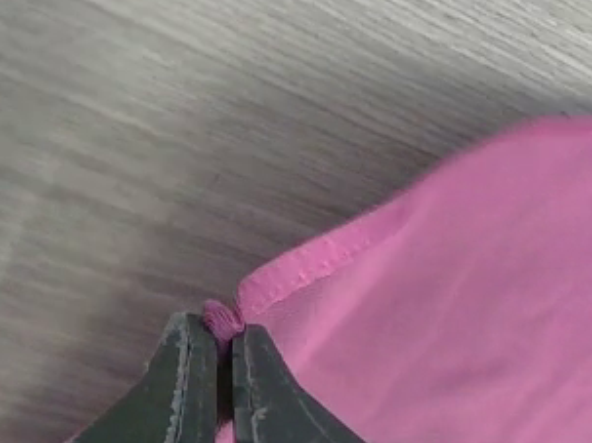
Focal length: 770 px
I'd like the distance from the camera to the surface at (512, 80). Measure in m. Digits only.
Answer: 0.273
What's the depth of the surface at (233, 82) in this frame in m? Digits only.
Answer: 0.237
What's the distance to the surface at (381, 363) from the camera position in m? Digits only.
Answer: 0.278
Distance of the surface at (397, 291) from the lens in m? Digits only.
Answer: 0.274
Report the point-to-point distance between the surface at (381, 363) and the surface at (2, 47). Measure in m. Digits only.
Answer: 0.165
Straight-line distance, the surface at (397, 291) to the surface at (512, 80) in m? Digits only.
Answer: 0.083
